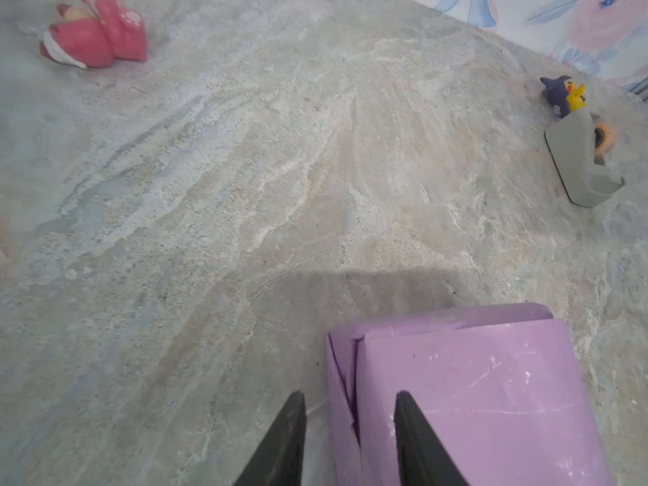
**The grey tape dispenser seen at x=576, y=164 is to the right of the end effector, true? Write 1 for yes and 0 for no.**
1

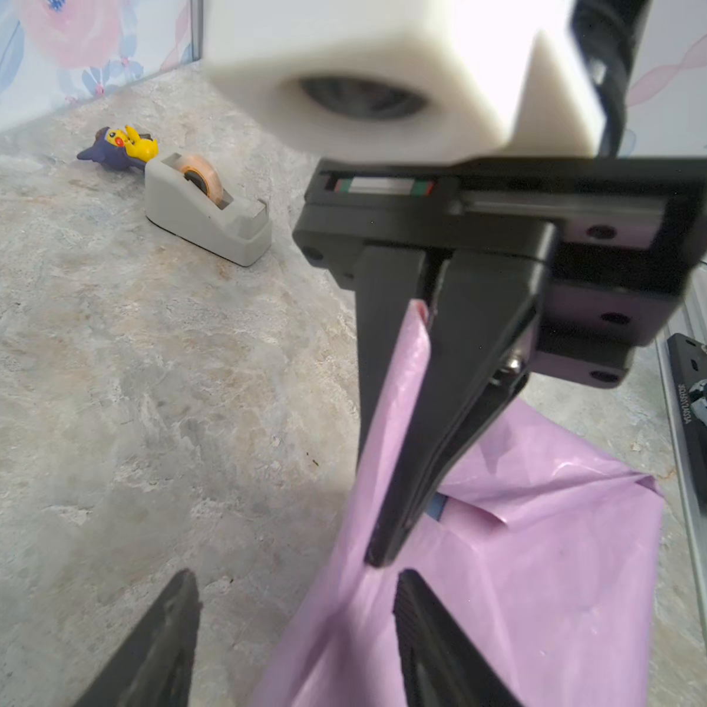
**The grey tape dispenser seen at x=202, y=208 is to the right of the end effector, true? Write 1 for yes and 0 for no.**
0

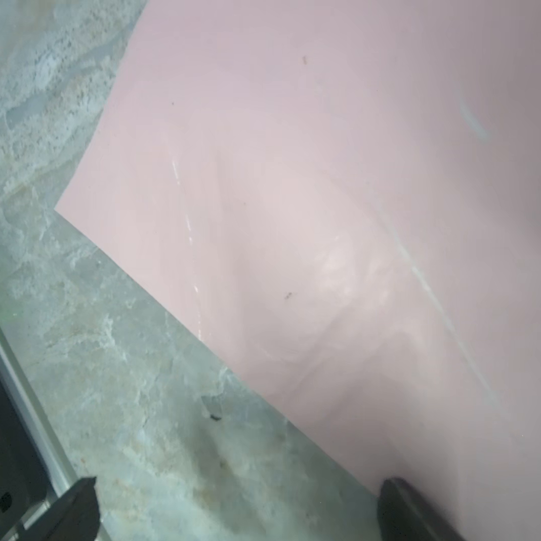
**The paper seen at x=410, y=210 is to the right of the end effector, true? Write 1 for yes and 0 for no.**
1

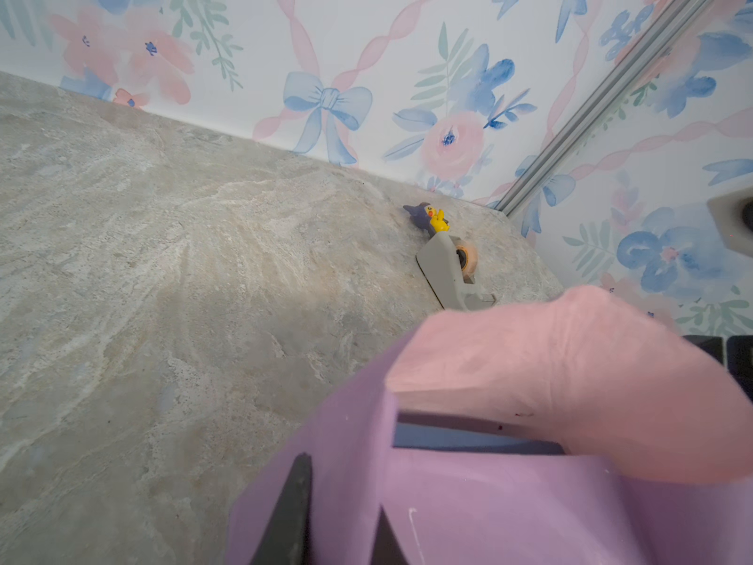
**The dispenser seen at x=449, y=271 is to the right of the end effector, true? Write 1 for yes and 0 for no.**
1

